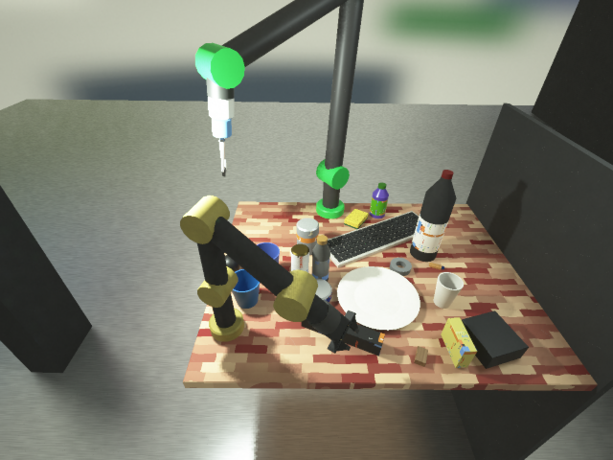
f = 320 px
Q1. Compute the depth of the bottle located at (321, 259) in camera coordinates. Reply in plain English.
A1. The distance from the camera to the bottle located at (321, 259) is 0.921 metres.

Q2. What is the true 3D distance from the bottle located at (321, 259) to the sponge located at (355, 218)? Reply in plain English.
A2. The straight-line distance between the bottle located at (321, 259) and the sponge located at (355, 218) is 0.353 metres.

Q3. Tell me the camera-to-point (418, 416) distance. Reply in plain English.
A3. The z-distance from the camera to point (418, 416) is 1.397 metres.

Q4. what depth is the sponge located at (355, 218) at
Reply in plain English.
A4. Looking through the camera, the sponge located at (355, 218) is about 1.218 metres away.

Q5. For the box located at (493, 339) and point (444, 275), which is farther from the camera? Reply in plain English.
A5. Between the box located at (493, 339) and point (444, 275), the greater distance from the camera belongs to point (444, 275).

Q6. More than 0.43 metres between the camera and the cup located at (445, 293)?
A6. yes

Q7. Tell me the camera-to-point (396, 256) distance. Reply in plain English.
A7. The camera sees point (396, 256) at a depth of 1.092 metres.

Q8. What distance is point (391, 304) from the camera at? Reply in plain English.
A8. In this image, the depth of point (391, 304) is roughly 0.924 metres.

